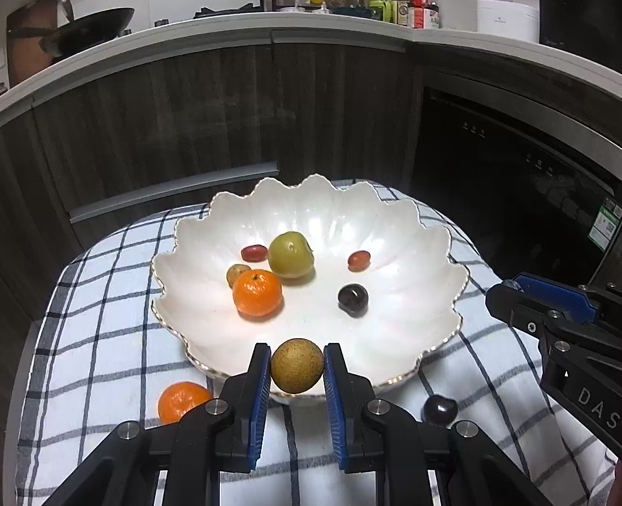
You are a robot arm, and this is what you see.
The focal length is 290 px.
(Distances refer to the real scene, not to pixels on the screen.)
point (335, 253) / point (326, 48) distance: 0.547 metres
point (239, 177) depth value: 0.706 metres
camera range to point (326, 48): 0.579 metres
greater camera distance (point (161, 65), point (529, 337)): point (161, 65)
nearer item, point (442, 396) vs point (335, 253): point (442, 396)
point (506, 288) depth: 0.128 metres
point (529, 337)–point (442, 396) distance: 0.142 metres
